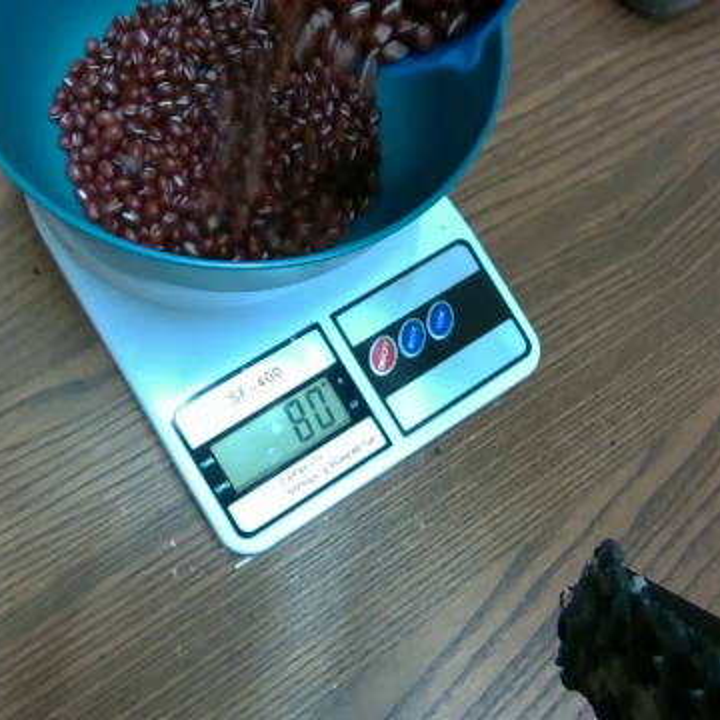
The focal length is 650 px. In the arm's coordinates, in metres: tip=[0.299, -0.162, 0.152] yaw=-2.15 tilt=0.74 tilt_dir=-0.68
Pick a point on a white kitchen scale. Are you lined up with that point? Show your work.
White kitchen scale: pixel (301, 381)
Where the gripper would land, going straight down: (233, 566)
Error right in the picture ≈ 0.023 m
Error up in the picture ≈ 0.069 m
Picture right, in the arm's axes = (cos(yaw), sin(yaw)) = (cos(-2.15), sin(-2.15)) = (-0.547, -0.837)
Picture up, in the arm's axes = (-sin(yaw), cos(yaw)) = (0.837, -0.547)
Move = error right * picture right + error up * picture up = 0.023 * (-0.547, -0.837) + 0.069 * (0.837, -0.547) = (0.045, -0.057) m
Goal = tip + move = (0.299, -0.162) + (0.045, -0.057) = (0.344, -0.219) m
Length of the move = sqrt(0.045^2 + (-0.057)^2) = 0.073 m
Lined up (within 0.02 m)? 0.073 >= 0.02, so no
